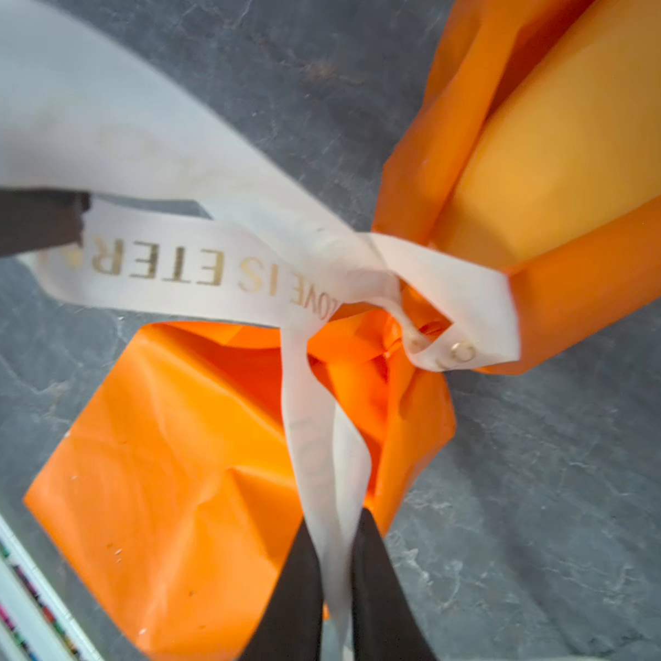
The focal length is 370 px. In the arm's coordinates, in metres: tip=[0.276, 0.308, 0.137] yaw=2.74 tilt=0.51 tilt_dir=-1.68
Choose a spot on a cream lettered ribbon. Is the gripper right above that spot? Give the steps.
Cream lettered ribbon: at (11, 95)
Going straight down, the gripper lands at: (331, 530)
Offset right in the image ≈ -0.035 m
Offset up in the image ≈ 0.078 m
Image right, in the arm's axes = (cos(yaw), sin(yaw)) = (cos(2.74), sin(2.74)) = (-0.920, 0.391)
Image up, in the arm's axes = (-sin(yaw), cos(yaw)) = (-0.391, -0.920)
Move = offset right * image right + offset up * image up = -0.035 * (-0.920, 0.391) + 0.078 * (-0.391, -0.920) = (0.002, -0.085) m
New position = tip + move = (0.276, 0.308) + (0.002, -0.085) = (0.278, 0.223) m
Distance to move = sqrt(0.002^2 + (-0.085)^2) = 0.085 m
Lined up (within 0.02 m)? 0.085 >= 0.02, so no
